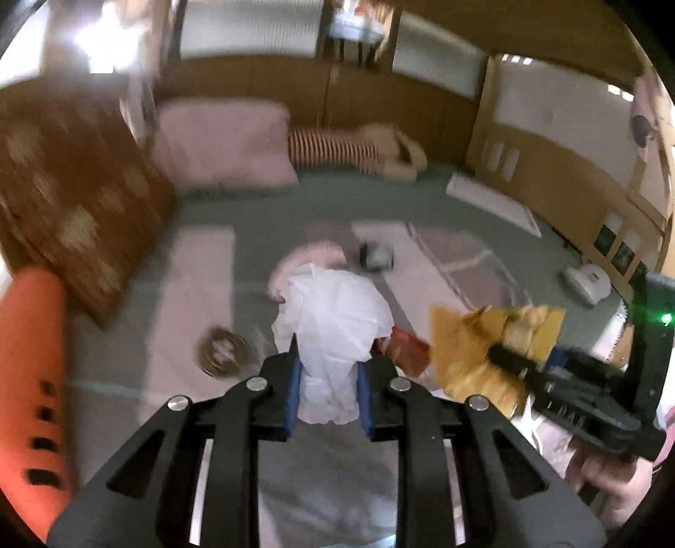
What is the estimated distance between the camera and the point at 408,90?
114.7 cm

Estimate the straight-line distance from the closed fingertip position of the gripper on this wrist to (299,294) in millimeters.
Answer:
32

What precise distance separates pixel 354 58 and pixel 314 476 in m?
1.681

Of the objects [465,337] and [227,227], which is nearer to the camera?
[465,337]

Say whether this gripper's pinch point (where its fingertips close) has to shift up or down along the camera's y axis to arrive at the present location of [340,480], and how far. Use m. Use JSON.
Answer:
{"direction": "down", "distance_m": 0.186}

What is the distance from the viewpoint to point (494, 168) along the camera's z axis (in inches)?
51.29

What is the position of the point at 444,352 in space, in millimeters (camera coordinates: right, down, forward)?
(91, 62, 179)

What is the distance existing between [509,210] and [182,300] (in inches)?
51.74

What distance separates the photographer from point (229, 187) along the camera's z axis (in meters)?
0.687

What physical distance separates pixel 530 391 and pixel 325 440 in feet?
0.709

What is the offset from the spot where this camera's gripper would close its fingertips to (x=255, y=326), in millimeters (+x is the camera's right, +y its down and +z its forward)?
(-104, 45, 231)

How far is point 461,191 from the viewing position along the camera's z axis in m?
1.036

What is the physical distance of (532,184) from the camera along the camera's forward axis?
41.65 inches

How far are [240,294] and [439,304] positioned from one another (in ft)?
1.159

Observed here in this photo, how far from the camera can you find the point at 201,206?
0.624 m

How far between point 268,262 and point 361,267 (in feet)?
0.583

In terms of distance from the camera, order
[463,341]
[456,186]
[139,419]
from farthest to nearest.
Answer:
[456,186]
[139,419]
[463,341]

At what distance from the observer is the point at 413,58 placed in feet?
3.439

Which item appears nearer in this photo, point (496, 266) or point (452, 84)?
point (496, 266)

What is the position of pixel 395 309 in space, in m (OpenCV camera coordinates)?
(0.116, 0.063, 0.427)

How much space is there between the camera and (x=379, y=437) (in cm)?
6.5

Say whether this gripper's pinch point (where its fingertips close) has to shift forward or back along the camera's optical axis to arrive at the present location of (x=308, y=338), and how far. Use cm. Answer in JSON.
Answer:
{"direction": "back", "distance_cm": 2.8}

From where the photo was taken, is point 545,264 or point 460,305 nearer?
point 460,305

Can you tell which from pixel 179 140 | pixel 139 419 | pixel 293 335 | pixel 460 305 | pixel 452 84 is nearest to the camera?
pixel 293 335

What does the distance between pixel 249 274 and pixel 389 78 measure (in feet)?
4.325

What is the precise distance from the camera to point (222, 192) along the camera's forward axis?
69.5 centimetres

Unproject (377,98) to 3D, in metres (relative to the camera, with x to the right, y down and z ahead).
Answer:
(0.272, -0.930, 1.148)
